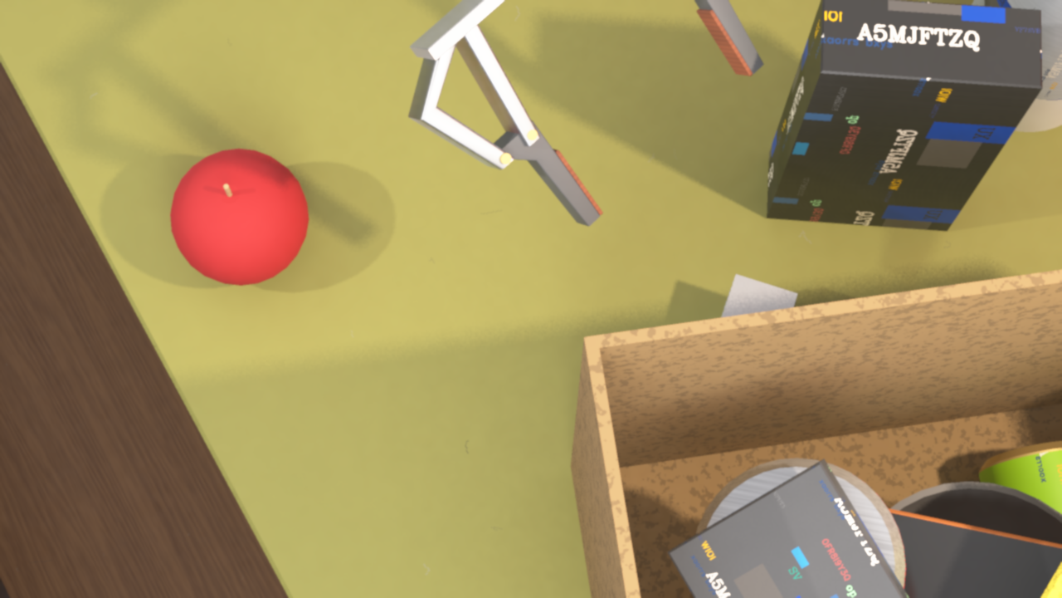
Q: Depth estimate for the box located at (901, 110), please.
A: Estimated at 74.8 cm.
Q: From the camera's point of view, which is nearer: the surface at (796, 506) or the surface at (1042, 4)?
A: The surface at (796, 506) is in front.
Q: Measure how far the surface at (580, 529) and the box located at (901, 110) are from each other.
A: Around 25.0 cm, point to point.
Q: How far away does the surface at (881, 144) sit from the point where this was shot?
A: Somewhere near 78.4 cm.
Q: So how far away from us is the surface at (580, 529) in this picture?
A: The camera is 83.5 cm from the surface at (580, 529).
Q: Which is closer: the surface at (681, 490), the surface at (913, 360)?
A: It's the surface at (913, 360).
Q: does the surface at (313, 352) sit further than 200 cm away from the lens
A: No.
